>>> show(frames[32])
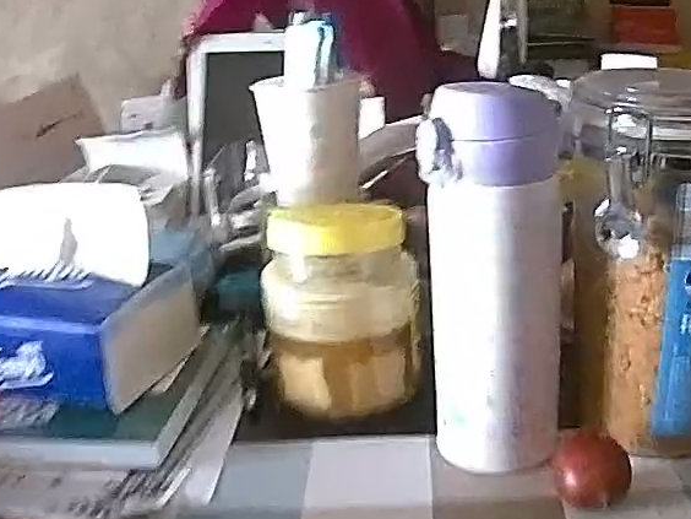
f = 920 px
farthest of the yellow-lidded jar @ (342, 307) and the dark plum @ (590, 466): yellow-lidded jar
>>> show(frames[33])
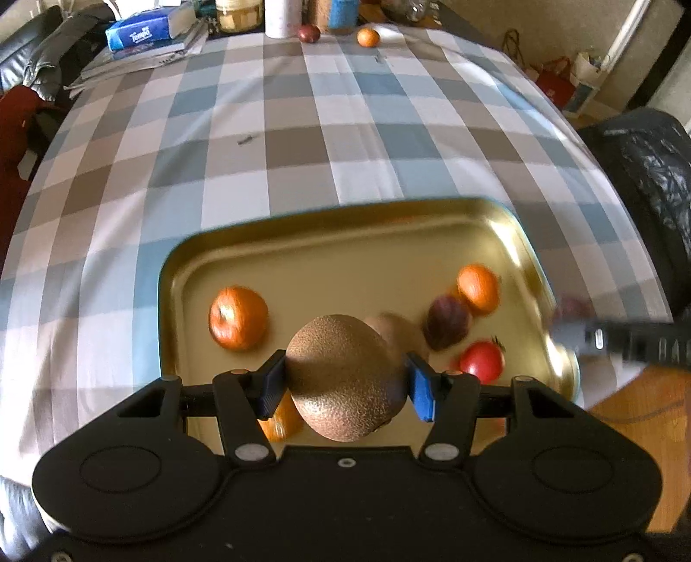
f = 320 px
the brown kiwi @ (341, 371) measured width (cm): 4.6
